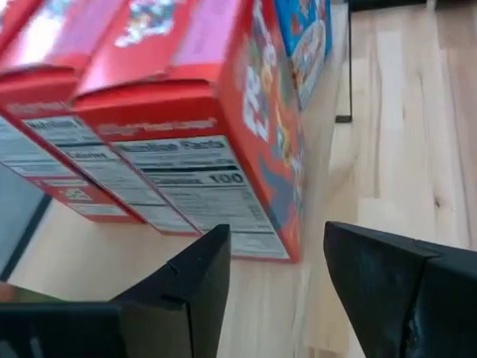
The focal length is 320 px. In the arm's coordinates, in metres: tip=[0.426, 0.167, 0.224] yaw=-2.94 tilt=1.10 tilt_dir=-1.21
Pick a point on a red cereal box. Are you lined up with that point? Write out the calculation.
Red cereal box: at (32, 79)
Going straight down, the gripper lands at: (310, 307)
Gap right in the picture ≈ -0.056 m
Gap up in the picture ≈ 0.027 m
Picture right, in the arm's axes = (cos(yaw), sin(yaw)) = (cos(-2.94), sin(-2.94)) = (-0.980, -0.200)
Picture up, in the arm's axes = (-sin(yaw), cos(yaw)) = (0.200, -0.980)
Move = gap right × picture right + gap up × picture up = -0.056 × (-0.980, -0.200) + 0.027 × (0.200, -0.980) = (0.060, -0.015) m
Goal = tip + move = (0.426, 0.167) + (0.060, -0.015) = (0.486, 0.152) m
Distance to move = √(0.060² + (-0.015)²) = 0.062 m
Lined up (within 0.02 m)? 0.062 ≥ 0.02, so no
